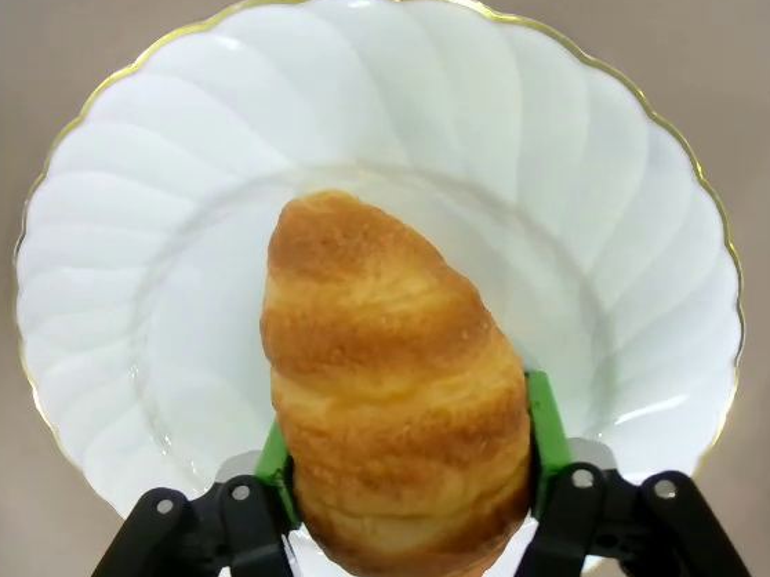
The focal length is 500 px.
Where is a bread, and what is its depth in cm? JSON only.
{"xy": [389, 401], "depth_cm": 9.4}
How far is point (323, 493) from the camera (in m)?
0.10
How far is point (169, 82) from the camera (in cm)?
9.1
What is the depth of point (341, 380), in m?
0.10
